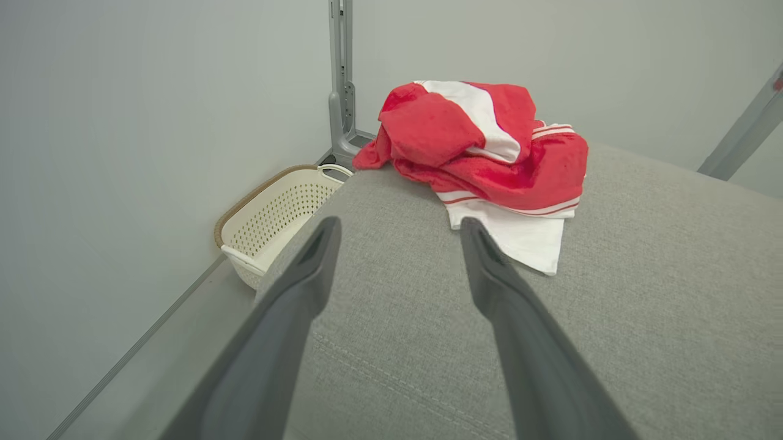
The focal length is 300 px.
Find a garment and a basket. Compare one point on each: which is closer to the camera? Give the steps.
Garment: at (483, 153), depth ≈ 30.1 cm
Basket: at (275, 208), depth ≈ 69.7 cm
Compare the depths: 30.1 < 69.7
Closer to the camera: garment
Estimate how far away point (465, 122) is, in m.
0.295
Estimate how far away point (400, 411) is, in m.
0.223
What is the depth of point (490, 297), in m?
0.079
